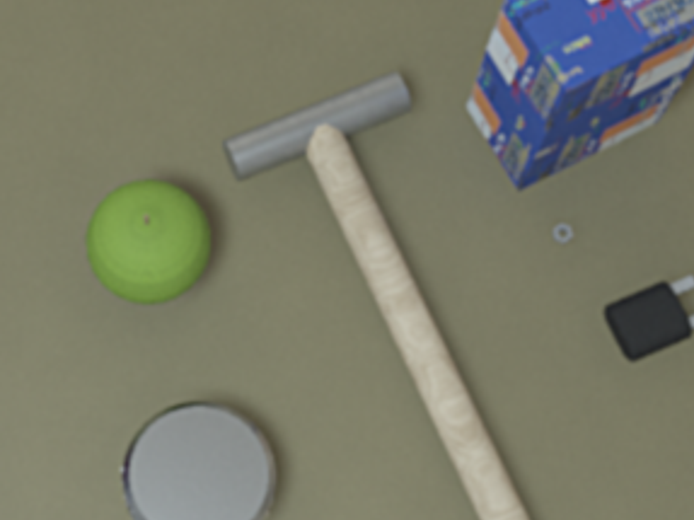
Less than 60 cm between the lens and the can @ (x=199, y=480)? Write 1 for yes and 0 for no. 0
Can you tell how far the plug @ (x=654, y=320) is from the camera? 110.3 cm
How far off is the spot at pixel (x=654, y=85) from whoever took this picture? 108.5 cm
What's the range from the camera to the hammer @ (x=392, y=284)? 109.3 cm
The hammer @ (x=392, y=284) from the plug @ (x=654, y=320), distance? 14.8 cm
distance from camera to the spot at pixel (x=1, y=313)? 109.6 cm
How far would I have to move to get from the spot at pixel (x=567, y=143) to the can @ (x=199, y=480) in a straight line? 28.3 cm
